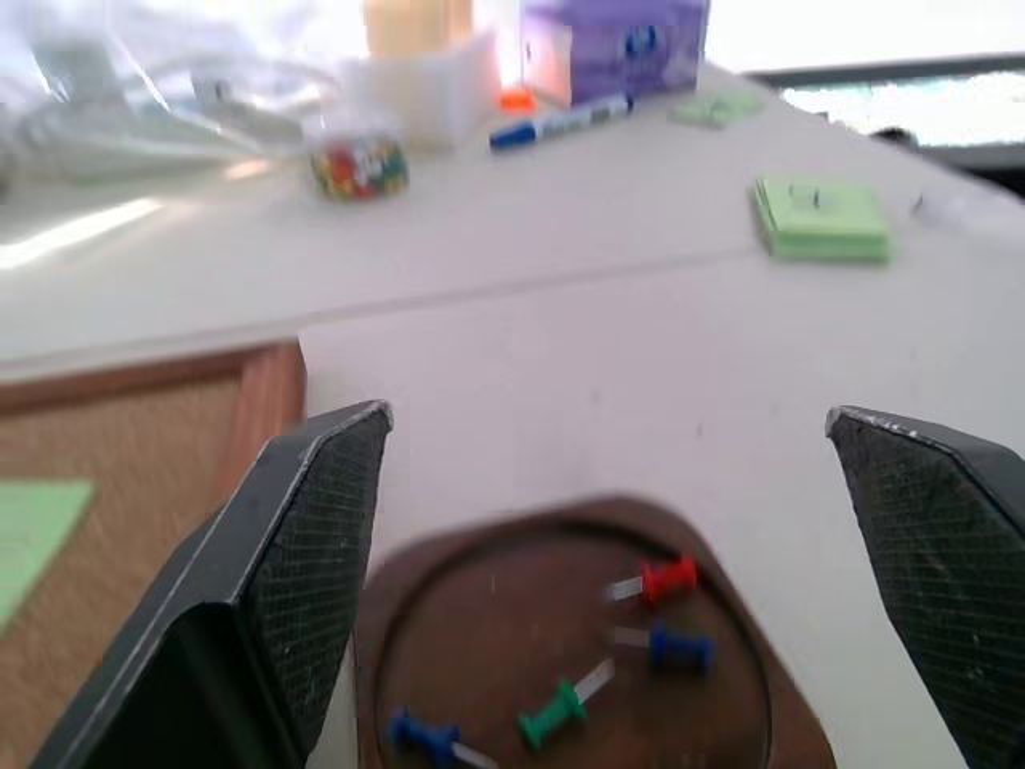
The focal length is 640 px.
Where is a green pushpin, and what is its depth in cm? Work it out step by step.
Location: (567, 705)
Edge pixels: (523, 732), (614, 673)
Size in pixels = sqrt((614 - 523)**2 + (732 - 673)**2) = 108 px
Actual size ~ 2.4 cm
Depth = focal length * actual size / size in pixels = 640 * 2.4 / 108 = 14.2 cm
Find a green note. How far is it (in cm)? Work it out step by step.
Location: (713, 108)
Edge pixels: (671, 108), (761, 108)
Size in pixels = 761 - 671 = 90 px
Actual size ~ 7.3 cm
Depth = focal length * actual size / size in pixels = 640 * 7.3 / 90 = 51.9 cm
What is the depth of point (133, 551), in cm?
16.9
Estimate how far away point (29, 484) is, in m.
0.190
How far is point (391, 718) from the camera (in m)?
0.134
